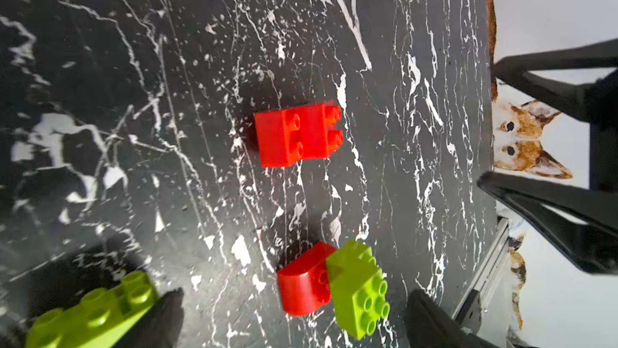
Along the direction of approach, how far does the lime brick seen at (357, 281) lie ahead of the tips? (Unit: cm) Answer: 6.2 cm
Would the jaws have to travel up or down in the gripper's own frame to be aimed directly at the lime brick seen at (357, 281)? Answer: down
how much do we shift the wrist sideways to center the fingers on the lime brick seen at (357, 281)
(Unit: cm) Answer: 3.9 cm right
